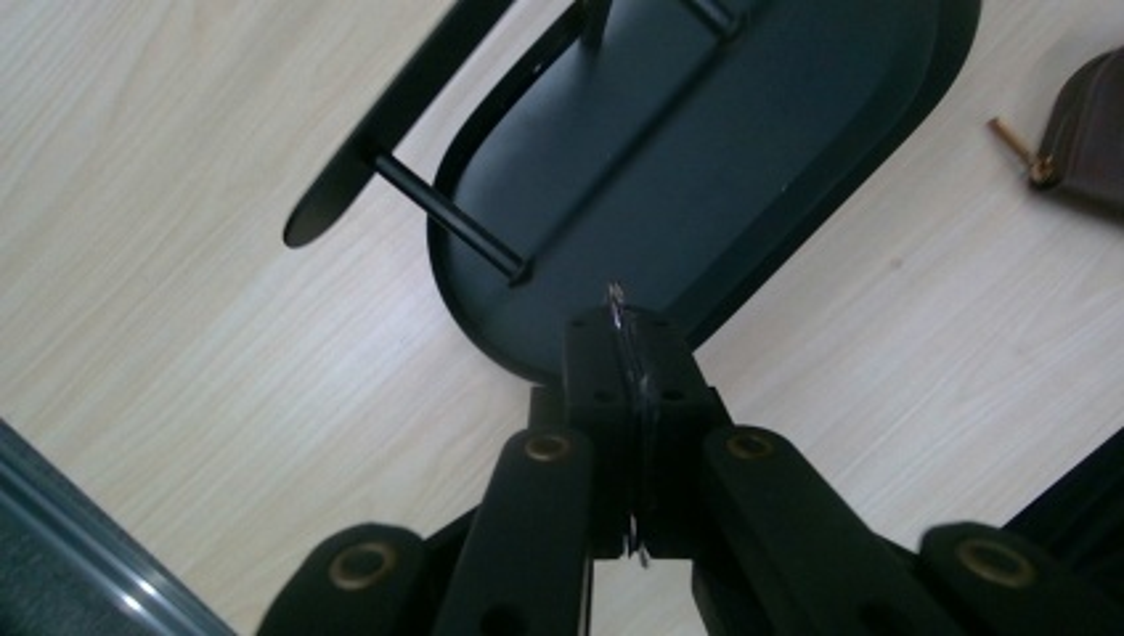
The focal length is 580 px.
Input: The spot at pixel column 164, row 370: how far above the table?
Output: roughly 0.0 cm
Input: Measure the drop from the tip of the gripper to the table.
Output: roughly 18.8 cm
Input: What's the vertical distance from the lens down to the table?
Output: roughly 30.0 cm
